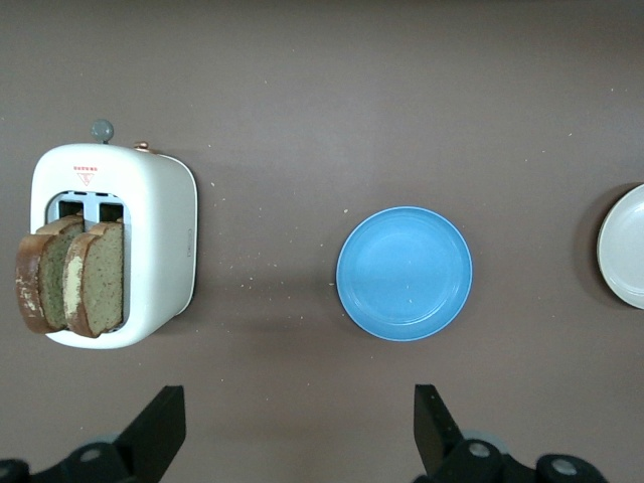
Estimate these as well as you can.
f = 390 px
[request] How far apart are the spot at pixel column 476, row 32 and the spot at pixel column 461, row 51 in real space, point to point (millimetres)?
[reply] About 34 millimetres apart.
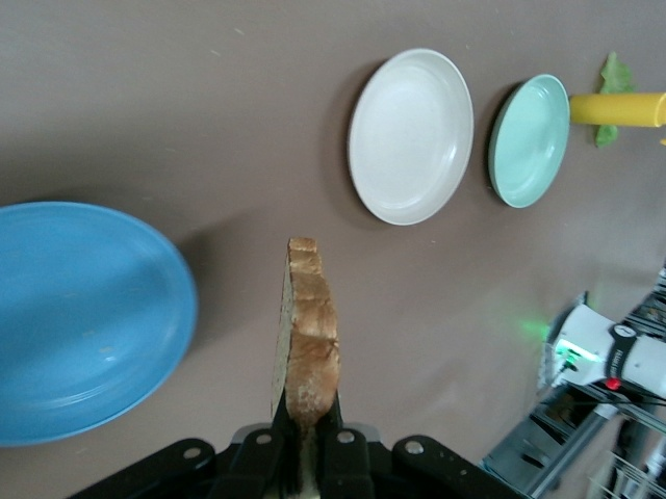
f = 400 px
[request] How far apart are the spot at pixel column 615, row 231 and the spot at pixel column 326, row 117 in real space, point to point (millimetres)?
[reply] About 937 millimetres apart.
